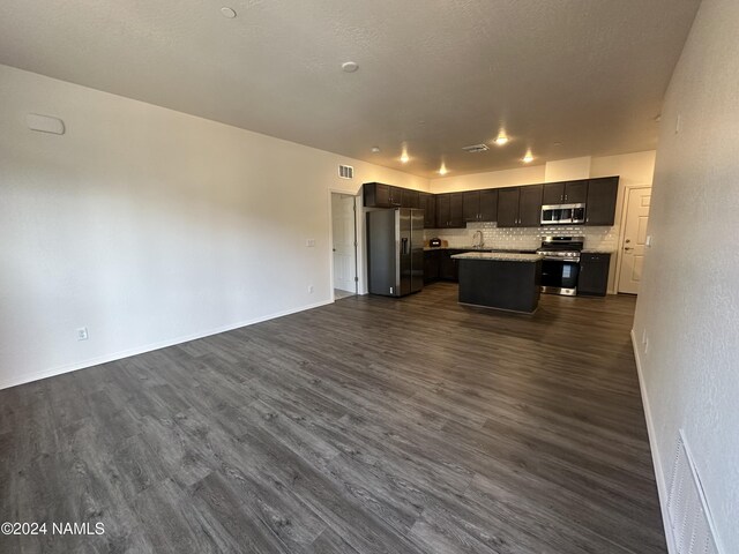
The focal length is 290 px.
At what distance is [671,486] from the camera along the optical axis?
1386 mm

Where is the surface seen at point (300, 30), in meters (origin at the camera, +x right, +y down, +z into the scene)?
(-0.51, -1.84, 2.17)

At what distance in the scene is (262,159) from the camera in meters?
4.49

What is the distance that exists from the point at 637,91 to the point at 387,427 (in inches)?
168

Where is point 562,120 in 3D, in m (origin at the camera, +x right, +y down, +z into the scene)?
(2.63, -2.12, 3.94)

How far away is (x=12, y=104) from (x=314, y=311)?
4.09 m

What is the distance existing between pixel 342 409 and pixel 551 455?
146 cm

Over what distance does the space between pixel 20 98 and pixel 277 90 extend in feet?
7.51

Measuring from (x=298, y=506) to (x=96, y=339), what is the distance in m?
3.15

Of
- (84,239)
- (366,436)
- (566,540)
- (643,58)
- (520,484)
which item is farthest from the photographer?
(84,239)

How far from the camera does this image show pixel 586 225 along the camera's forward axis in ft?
20.4

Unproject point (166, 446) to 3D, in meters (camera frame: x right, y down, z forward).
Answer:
(-1.37, 1.14, 1.96)

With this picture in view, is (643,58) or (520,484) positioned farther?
(643,58)

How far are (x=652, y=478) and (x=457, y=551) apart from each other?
1.27 meters

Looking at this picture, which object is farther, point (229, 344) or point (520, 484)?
point (229, 344)

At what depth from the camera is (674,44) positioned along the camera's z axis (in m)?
2.33

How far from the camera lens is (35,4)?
6.24 feet

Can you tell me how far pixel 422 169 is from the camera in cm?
706

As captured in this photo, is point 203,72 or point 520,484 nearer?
point 520,484

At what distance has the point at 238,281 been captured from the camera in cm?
439

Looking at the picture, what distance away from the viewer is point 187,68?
8.71 ft

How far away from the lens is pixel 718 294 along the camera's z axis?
112cm

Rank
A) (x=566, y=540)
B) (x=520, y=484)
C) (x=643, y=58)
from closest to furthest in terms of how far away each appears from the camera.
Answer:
(x=566, y=540)
(x=520, y=484)
(x=643, y=58)
